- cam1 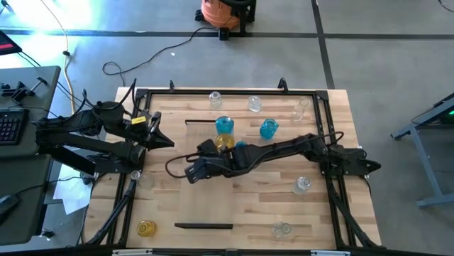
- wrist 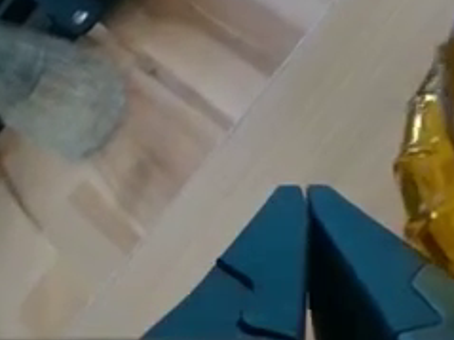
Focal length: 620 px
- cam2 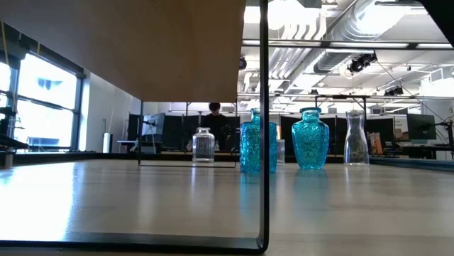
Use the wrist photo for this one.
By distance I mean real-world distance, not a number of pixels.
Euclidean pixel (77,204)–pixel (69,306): 6 cm
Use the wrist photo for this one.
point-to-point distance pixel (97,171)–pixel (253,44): 13 cm
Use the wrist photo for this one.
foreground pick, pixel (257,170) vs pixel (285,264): pixel (285,264)
